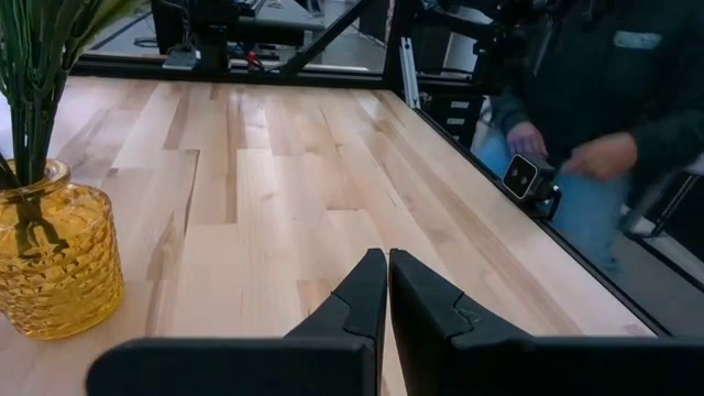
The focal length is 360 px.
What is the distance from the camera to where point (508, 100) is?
2.643 ft

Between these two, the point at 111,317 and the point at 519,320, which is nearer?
the point at 111,317

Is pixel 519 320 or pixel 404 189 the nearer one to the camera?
pixel 519 320

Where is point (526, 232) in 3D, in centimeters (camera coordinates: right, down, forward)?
(18.6, 3.4, 38.6)

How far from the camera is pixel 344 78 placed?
733 mm

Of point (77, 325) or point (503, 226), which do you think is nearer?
point (77, 325)

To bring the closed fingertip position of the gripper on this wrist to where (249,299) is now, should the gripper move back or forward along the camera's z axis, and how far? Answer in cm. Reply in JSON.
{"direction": "forward", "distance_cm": 15.6}

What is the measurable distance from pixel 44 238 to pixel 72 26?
0.361 feet

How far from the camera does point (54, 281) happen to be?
7.63 inches

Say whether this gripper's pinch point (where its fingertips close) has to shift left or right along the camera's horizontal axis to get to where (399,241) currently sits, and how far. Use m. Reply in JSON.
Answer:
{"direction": "right", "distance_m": 0.033}

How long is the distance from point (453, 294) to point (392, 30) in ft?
2.38

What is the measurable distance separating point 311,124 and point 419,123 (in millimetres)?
192

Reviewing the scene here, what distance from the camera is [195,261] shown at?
289 mm

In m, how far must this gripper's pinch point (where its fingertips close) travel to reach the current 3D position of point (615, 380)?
0.08

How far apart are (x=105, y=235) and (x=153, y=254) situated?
7.9 centimetres

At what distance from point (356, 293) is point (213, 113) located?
0.53m

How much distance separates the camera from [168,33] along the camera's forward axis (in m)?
0.87

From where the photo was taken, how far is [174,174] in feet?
1.28

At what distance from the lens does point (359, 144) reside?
1.697 feet

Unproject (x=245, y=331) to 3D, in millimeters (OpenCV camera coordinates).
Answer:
(-75, 89, 243)

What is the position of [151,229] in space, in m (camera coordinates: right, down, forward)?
(-0.181, 0.025, 0.313)

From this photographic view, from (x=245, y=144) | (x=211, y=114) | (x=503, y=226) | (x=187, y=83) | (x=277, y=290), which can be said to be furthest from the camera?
(x=187, y=83)

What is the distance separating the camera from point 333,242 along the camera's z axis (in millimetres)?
331

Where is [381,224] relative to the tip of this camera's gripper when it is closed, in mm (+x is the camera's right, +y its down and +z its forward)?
(16, 5, 254)

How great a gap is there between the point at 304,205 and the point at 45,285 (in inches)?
8.63

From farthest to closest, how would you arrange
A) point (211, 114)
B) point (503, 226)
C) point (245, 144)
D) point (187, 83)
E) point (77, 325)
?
point (187, 83) > point (211, 114) > point (245, 144) > point (503, 226) > point (77, 325)

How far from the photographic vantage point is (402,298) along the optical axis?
85 mm
